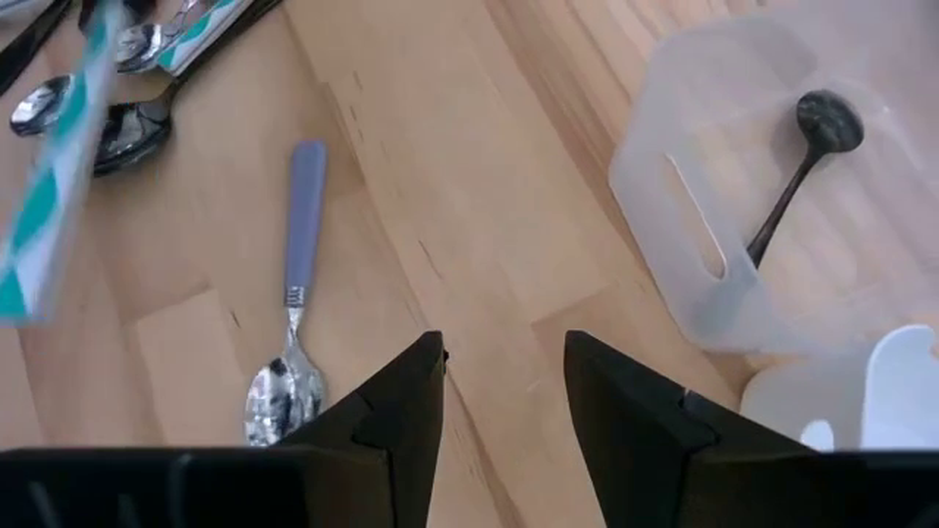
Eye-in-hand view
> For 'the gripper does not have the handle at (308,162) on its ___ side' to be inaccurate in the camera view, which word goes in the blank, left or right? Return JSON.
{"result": "left"}
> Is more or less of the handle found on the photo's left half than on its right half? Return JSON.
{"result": "more"}
